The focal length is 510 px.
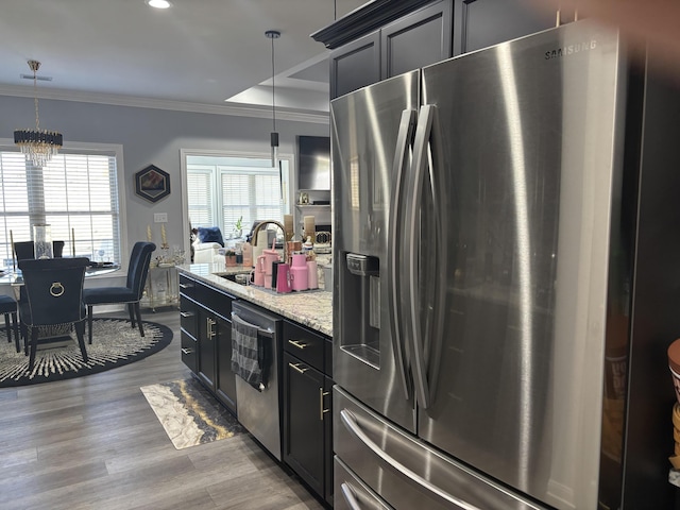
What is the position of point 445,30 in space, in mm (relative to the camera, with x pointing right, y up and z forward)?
(287, 609, 1394)

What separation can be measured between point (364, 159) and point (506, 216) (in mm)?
581

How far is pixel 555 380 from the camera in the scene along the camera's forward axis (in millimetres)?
1107

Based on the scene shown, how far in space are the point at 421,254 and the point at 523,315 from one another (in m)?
0.34

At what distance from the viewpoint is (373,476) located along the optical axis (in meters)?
1.77

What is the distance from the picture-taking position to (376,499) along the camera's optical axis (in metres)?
1.76

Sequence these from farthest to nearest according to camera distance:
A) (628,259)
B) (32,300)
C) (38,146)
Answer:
(38,146), (32,300), (628,259)

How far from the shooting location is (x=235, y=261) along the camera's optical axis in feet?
13.2

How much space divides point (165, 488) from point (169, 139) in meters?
5.27

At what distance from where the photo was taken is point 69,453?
9.45ft

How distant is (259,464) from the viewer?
2.75 m

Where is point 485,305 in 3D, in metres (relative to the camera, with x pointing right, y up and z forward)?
(0.35, -0.12, 1.25)

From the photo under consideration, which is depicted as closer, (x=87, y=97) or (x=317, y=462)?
(x=317, y=462)

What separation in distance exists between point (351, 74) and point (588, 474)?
141 cm

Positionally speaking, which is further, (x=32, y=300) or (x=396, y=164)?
(x=32, y=300)

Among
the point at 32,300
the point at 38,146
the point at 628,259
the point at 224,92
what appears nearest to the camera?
the point at 628,259

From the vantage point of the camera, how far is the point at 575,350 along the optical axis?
1.06m

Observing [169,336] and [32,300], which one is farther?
[169,336]

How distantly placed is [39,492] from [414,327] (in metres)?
2.21

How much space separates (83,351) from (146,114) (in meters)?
3.46

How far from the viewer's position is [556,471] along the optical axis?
113 cm

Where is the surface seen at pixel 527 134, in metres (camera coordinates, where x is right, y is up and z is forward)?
(0.41, 0.26, 1.12)

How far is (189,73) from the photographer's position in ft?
17.1
